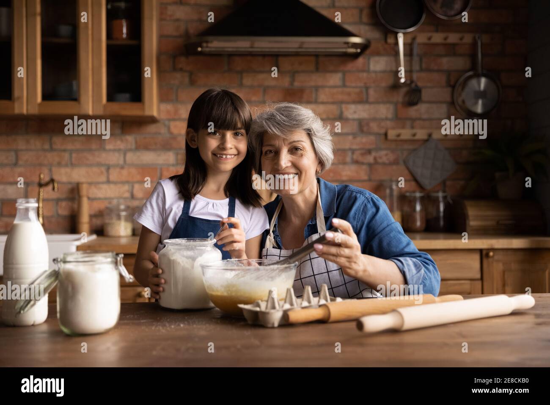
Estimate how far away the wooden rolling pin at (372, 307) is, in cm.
98.6
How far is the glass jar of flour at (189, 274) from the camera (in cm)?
110.2
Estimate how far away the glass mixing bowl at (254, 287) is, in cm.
103.1
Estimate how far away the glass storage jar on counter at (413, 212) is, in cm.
299.0
